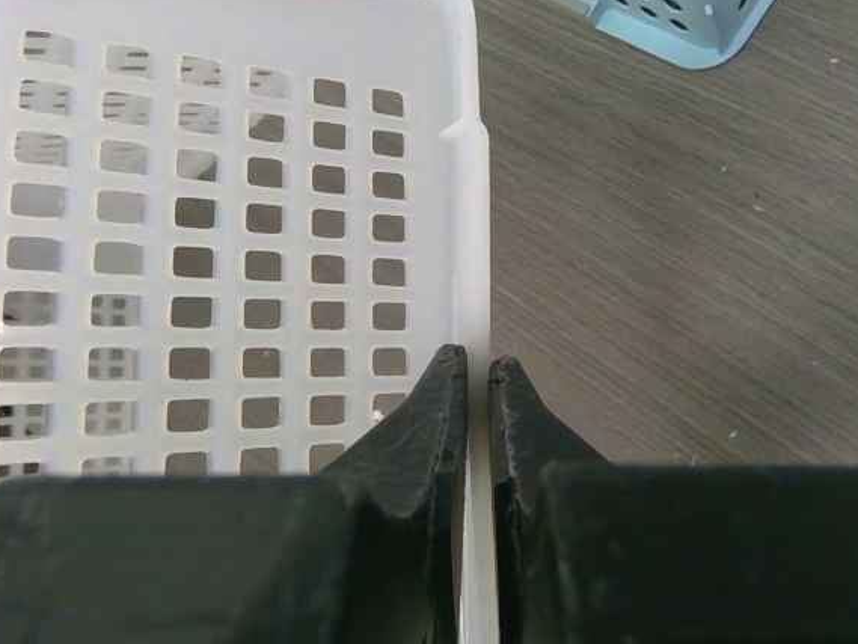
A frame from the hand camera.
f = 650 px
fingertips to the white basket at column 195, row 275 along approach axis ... 1.4 cm
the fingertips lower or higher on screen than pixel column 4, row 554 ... higher
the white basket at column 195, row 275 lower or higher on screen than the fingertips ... higher
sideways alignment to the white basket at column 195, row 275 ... left: 6.3 cm
